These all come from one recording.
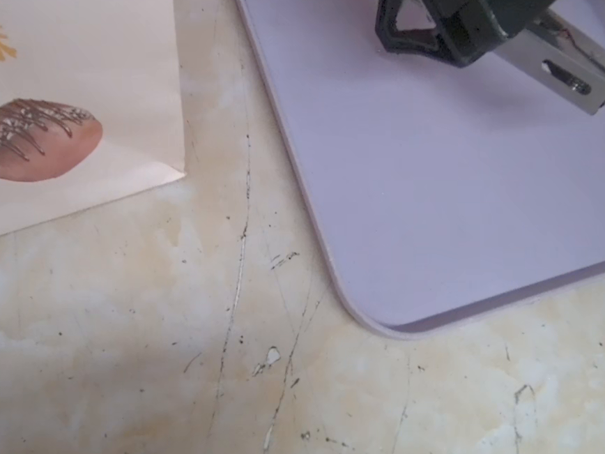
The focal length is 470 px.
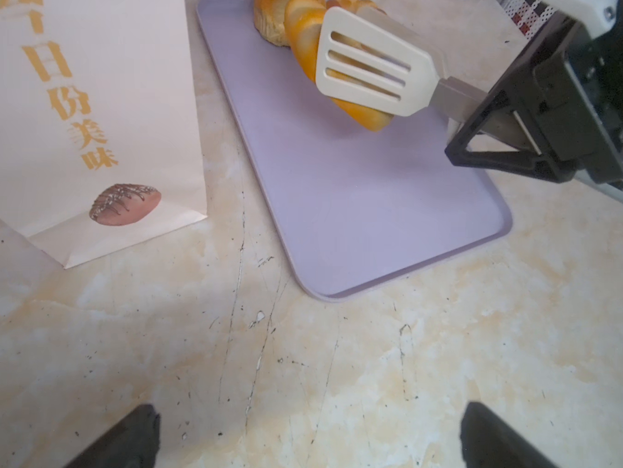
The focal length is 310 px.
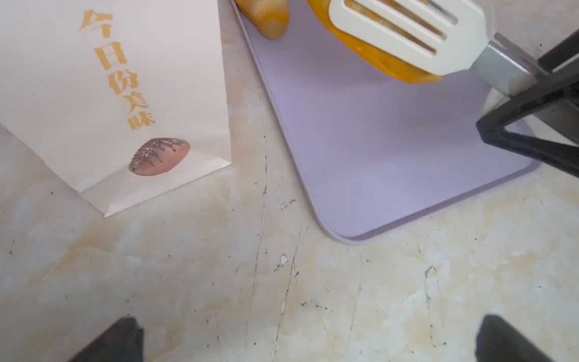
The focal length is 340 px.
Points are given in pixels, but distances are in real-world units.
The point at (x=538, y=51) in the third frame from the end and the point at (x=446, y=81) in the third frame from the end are 79 millimeters apart.
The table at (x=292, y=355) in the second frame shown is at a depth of 239 millimeters.
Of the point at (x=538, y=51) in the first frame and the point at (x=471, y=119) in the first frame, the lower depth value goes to the point at (x=538, y=51) in the first frame.
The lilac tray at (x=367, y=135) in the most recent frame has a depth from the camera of 344 millimeters.
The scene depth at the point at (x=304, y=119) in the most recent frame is 342 millimeters.
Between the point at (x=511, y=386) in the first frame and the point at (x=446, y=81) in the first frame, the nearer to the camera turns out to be the point at (x=511, y=386) in the first frame.
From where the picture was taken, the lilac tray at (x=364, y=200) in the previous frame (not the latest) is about 320 millimeters away.
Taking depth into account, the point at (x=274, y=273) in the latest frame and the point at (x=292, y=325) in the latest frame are 37 millimeters apart.
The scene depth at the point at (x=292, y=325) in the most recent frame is 271 millimeters.
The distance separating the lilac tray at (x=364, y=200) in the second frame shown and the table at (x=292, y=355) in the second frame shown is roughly 160 millimeters.
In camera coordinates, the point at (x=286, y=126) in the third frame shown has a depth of 337 millimeters.
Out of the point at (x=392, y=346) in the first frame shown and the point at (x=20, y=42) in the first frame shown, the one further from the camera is the point at (x=392, y=346) in the first frame shown.
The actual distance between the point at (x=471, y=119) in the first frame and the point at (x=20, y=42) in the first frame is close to 234 millimeters.
